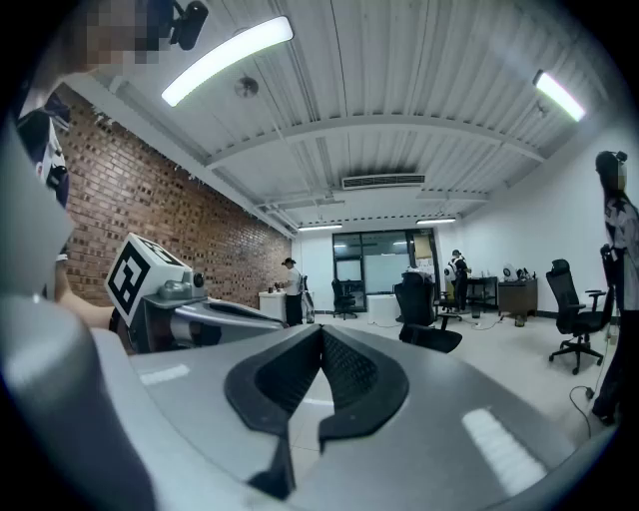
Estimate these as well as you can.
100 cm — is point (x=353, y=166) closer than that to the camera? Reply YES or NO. NO
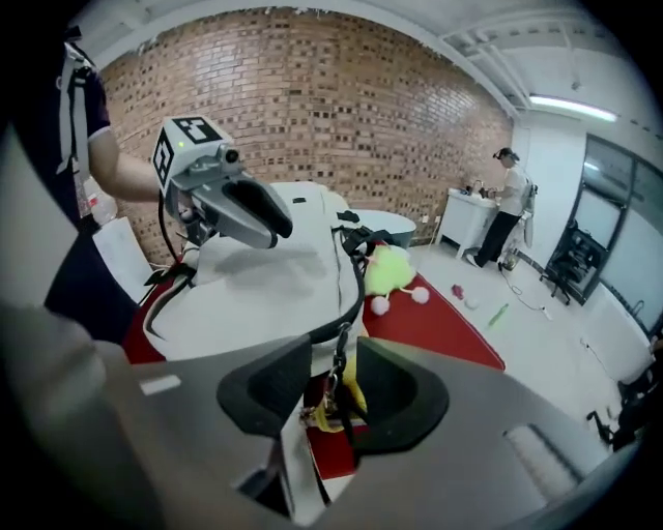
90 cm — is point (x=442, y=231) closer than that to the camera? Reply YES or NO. NO
